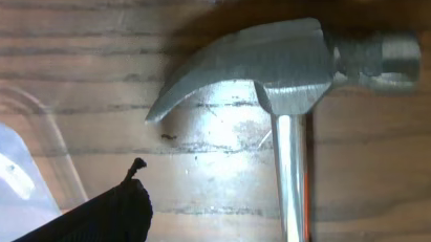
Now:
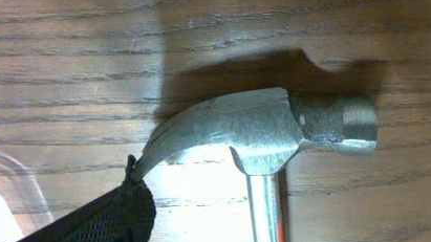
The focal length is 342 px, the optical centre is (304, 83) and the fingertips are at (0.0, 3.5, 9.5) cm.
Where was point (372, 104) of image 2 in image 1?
[414, 36]
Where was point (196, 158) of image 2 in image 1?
[219, 95]
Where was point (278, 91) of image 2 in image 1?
[310, 22]
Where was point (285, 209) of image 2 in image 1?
[311, 158]
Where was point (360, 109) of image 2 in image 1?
[400, 41]
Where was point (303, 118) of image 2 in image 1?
[337, 51]
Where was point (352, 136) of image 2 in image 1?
[392, 70]
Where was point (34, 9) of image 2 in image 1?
out of view
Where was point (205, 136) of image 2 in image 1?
[229, 71]
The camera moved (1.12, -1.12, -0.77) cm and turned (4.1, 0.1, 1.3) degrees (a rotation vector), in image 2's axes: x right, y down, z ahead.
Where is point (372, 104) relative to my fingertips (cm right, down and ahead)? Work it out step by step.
Same point in image 1: (414, 36)
Lens distortion: small
With the camera's turn undone = (414, 36) rotated by (-4.1, -0.1, -1.3) degrees = (412, 58)
Shift in y = 58 - 104 = -46 px
Pixels from centre = 58 - 83 = -25 px
Depth = (focal length * move down - pixels from centre * move ahead) / shift = (342 * (-1.12) - (-25) * (-0.77)) / (-46) = (-383.04 - 19.25) / (-46) = -402.29 / (-46) = 8.7 cm
Right of the camera = (x - centre x) * depth / focal length = (372 - 304) * 8.7 / 342 = 1.7 cm
Down from the camera = (y - centre y) * depth / focal length = (104 - 83) * 8.7 / 342 = 0.5 cm
From the fingertips = (right, down, depth) - fingertips = (1.7, 0.5, 8.7) - (0.0, 3.5, 9.5) = (1.7, -3.0, -0.8) cm
If I closed now, would that point be between the fingertips? no
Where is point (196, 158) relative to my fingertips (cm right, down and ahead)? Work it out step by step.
Same point in image 1: (219, 95)
Lens distortion: small
With the camera's turn undone = (219, 95) rotated by (-4.1, -0.1, -1.3) degrees = (218, 122)
Shift in y = 122 - 158 = -36 px
Pixels from centre = 122 - 83 = 39 px
Depth = (focal length * move down - pixels from centre * move ahead) / shift = (342 * (-1.12) - 39 * (-0.77)) / (-36) = (-383.04 - (-30.03)) / (-36) = -353.01 / (-36) = 9.8 cm
Right of the camera = (x - centre x) * depth / focal length = (196 - 304) * 9.8 / 342 = -3.1 cm
Down from the camera = (y - centre y) * depth / focal length = (158 - 83) * 9.8 / 342 = 2.1 cm
From the fingertips = (right, down, depth) - fingertips = (-3.1, 2.1, 9.8) - (0.0, 3.5, 9.5) = (-3.1, -1.4, 0.3) cm
If I closed now, would that point be between the fingertips? maybe
